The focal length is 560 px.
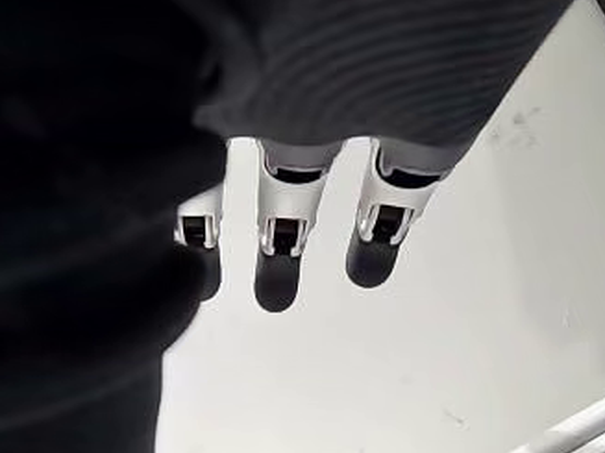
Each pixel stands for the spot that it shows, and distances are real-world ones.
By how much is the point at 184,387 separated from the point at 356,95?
0.49 metres

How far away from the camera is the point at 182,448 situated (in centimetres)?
51.4

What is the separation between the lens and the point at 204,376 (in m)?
0.52

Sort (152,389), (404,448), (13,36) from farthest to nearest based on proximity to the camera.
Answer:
(404,448) > (152,389) > (13,36)

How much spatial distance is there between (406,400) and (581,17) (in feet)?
1.25

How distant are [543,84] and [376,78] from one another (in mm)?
553

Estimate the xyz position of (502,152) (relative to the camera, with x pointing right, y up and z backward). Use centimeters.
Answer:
(17.8, 6.2, -57.5)

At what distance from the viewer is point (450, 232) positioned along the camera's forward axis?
0.56m

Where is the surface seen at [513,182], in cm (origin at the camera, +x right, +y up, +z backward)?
(19.0, 3.6, -57.6)

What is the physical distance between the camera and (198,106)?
63 mm

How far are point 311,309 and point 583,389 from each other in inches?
10.68

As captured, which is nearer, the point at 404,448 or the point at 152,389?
the point at 152,389

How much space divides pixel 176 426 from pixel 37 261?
510 mm

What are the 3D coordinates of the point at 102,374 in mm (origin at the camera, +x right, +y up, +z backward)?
(-22, -16, -58)

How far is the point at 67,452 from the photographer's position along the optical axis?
59 mm

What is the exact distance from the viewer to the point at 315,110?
0.08m

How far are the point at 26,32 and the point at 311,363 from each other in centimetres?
51.7

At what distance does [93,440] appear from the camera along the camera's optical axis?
60 millimetres

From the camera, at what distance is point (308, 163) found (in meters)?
0.15

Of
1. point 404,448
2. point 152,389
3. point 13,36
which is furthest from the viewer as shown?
point 404,448

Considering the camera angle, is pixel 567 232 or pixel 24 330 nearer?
pixel 24 330

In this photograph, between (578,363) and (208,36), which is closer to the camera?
(208,36)

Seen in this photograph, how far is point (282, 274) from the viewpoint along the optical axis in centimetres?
18.6
